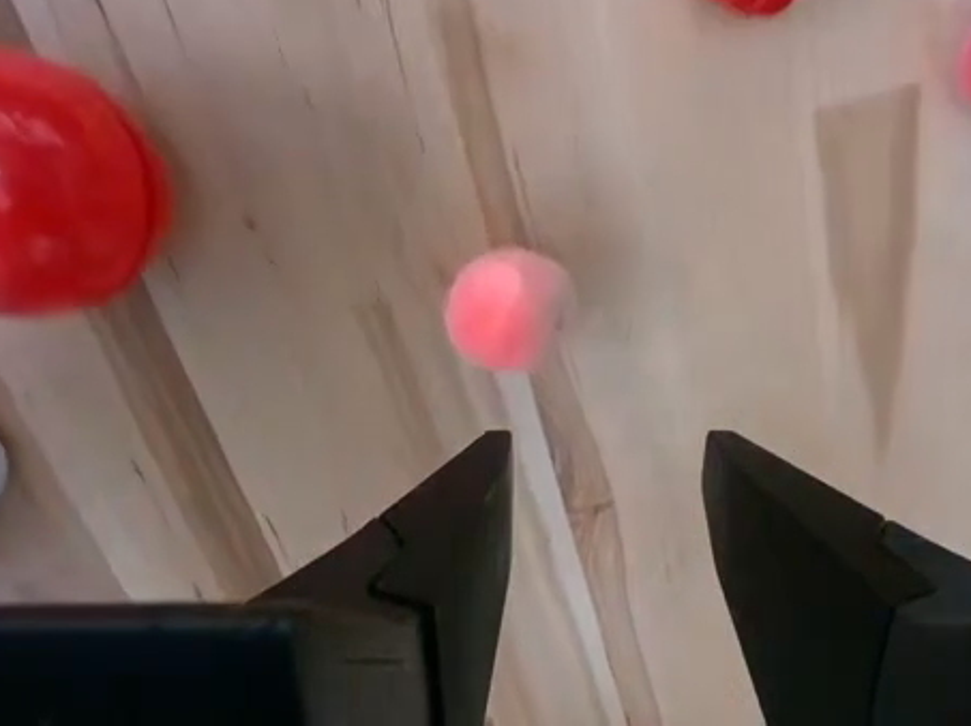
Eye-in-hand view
Left/right offset of the big red ball near column 7, row 176 with respect to the end effector? Answer in a sentence.
=> That's 11.5 centimeters to the left.
What forward advance puts the fingertips level with the small pink ball near column 506, row 307? Tell me briefly.
=> 6.4 centimeters forward.
left or right to line up w/ the small pink ball near column 506, row 307? Answer in a sentence.
=> Pretty sure it's left.
Give me the range from the camera to the big red ball near column 7, row 176. Answer in a sentence.
=> It's about 13.0 centimeters away.
How far is the small pink ball near column 506, row 307 displaced vertically from the end effector's aim, in the end effector frame? Tell me briefly.
=> About 0.7 centimeters up.
